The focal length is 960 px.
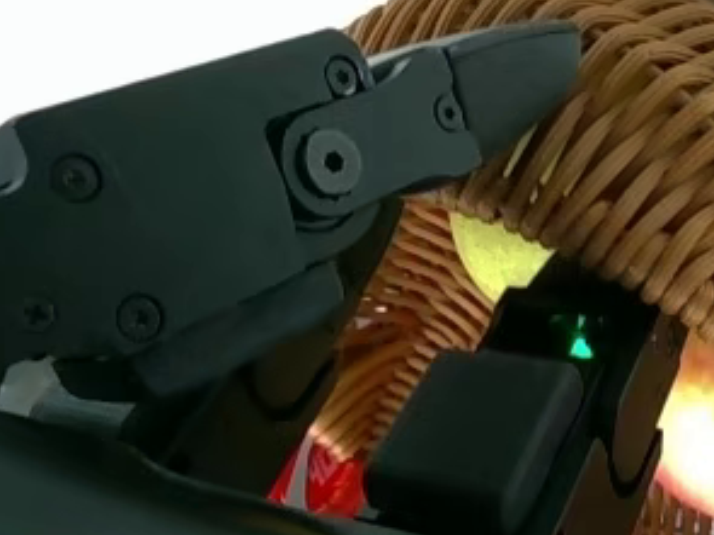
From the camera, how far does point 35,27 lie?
0.34 metres

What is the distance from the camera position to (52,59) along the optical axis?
1.170 ft

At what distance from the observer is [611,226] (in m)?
0.13

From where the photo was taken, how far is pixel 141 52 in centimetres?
32.5

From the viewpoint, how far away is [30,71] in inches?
14.68

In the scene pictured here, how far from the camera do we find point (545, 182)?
129 millimetres

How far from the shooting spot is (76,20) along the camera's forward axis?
12.91 inches
